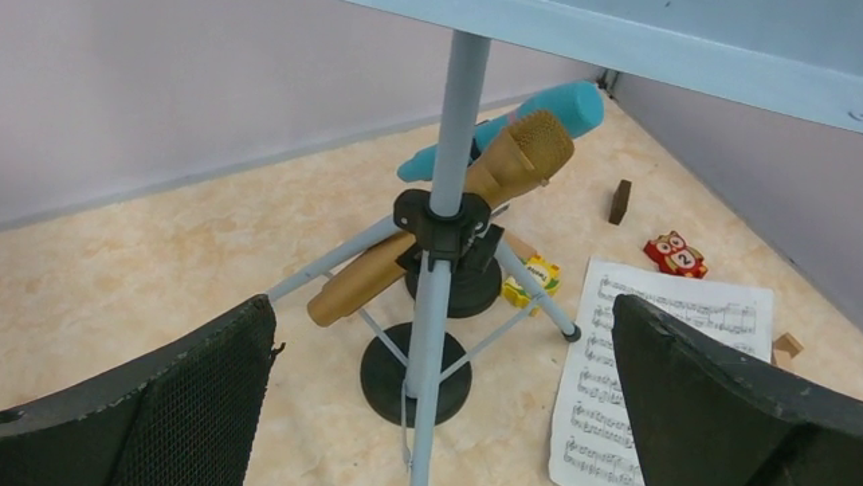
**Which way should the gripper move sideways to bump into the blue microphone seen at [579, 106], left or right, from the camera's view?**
right

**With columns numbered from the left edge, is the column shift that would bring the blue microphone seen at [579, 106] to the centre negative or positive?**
negative

